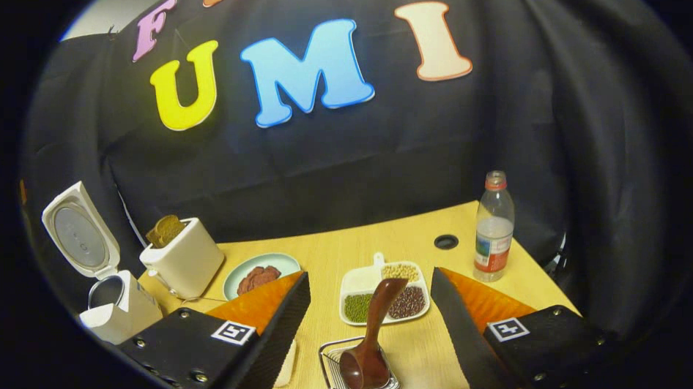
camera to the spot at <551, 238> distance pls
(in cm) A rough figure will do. I'd say 55 cm.
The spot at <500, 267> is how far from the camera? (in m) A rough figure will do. It's about 0.32 m away.
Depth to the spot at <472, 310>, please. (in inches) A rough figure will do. It's 3 in away.
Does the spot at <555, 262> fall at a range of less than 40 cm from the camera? no
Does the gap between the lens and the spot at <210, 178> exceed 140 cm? no
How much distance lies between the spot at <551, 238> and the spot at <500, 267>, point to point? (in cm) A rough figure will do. I'd say 47 cm.
